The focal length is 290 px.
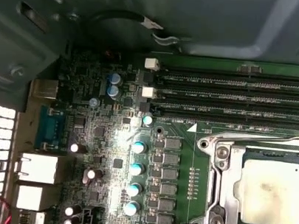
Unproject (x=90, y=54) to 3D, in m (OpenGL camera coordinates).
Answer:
(-0.044, 0.044, -0.225)

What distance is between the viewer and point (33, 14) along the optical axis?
5.65 inches

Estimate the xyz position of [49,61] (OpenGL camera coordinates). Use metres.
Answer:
(-0.057, 0.029, -0.173)

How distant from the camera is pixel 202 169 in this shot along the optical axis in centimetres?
19.9

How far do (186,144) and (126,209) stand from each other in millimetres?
59

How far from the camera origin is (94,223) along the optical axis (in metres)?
0.202

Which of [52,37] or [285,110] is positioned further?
[285,110]

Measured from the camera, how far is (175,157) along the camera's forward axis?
0.197 m

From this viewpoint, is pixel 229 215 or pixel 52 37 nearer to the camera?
pixel 52 37

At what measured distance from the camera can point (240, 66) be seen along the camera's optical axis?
20.5 cm

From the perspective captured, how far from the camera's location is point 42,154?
0.628 feet

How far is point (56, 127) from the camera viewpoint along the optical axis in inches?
8.44

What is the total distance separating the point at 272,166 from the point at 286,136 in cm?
2.4

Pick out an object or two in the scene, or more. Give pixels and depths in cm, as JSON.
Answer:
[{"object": "cpu", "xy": [271, 189], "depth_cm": 18.2}]

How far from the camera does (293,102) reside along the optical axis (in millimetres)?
194

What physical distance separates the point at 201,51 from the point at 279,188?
10.9 centimetres

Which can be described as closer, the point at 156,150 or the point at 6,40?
the point at 6,40

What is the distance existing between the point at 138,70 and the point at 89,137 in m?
0.060
